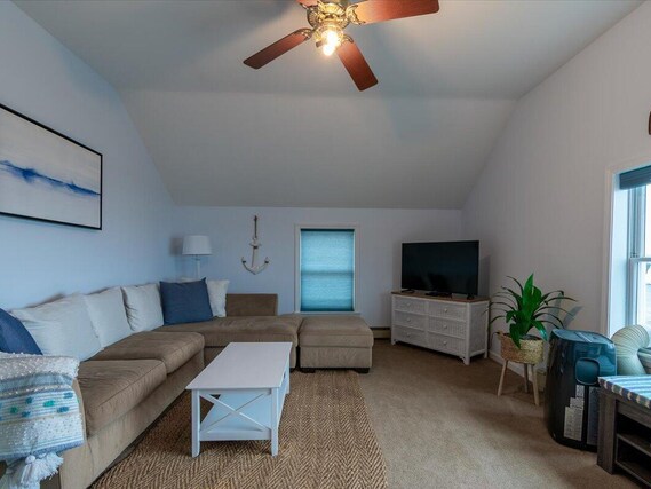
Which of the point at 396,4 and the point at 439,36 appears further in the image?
the point at 439,36

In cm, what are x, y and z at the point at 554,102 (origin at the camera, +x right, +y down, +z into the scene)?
(197, -122, 270)

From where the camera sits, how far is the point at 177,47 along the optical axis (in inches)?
95.3

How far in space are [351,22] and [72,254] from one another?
266 cm

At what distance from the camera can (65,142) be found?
242cm

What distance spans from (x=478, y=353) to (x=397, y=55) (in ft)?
10.4

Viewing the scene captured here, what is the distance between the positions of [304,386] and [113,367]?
151cm

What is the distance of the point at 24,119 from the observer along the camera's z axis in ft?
6.78

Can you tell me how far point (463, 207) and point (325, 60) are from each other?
2.93 m

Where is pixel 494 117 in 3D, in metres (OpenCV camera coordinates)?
(1.83, -1.37, 3.39)

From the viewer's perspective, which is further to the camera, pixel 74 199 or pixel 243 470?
pixel 74 199

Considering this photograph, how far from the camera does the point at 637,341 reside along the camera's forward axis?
1.91 m

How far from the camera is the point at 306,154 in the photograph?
12.4ft

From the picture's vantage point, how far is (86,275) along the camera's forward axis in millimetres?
2707

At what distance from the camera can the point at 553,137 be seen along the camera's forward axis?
8.92 ft

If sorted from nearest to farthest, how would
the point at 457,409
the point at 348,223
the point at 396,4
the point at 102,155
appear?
the point at 396,4 → the point at 457,409 → the point at 102,155 → the point at 348,223

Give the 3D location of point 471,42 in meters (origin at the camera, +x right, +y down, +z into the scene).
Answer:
(1.07, -1.47, 2.30)

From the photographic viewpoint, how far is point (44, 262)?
228cm

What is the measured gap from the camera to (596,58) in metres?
2.28

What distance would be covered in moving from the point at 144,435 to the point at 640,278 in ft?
11.2

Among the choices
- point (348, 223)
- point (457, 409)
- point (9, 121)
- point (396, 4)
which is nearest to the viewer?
point (396, 4)

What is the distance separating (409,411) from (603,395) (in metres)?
1.20
